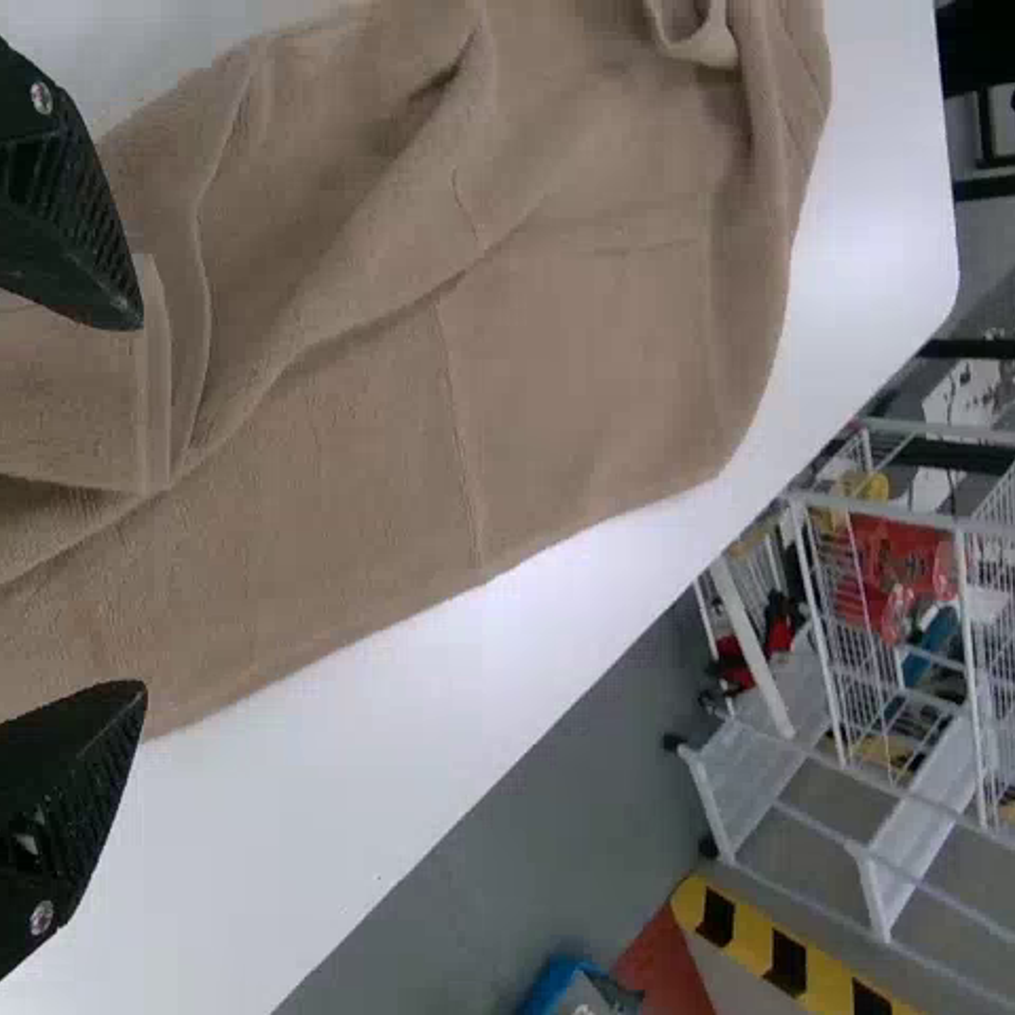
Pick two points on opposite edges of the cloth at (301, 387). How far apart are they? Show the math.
Actual size ~ 25.1 cm
Endpoints: (165, 98), (409, 615)
Size in pixels = sqrt((409 - 165)**2 + (615 - 98)**2) = 572 px
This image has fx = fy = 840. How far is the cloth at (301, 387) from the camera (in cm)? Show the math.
Distance from the camera = focal length * actual size / size in pixels = 840 * 25.1 / 572 = 36.9 cm
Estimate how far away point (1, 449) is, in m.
0.295
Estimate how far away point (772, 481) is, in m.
0.604
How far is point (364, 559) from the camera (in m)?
0.402
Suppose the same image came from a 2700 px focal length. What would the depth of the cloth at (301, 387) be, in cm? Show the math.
Distance from the camera = focal length * actual size / size in pixels = 2700 * 25.1 / 572 = 118.5 cm
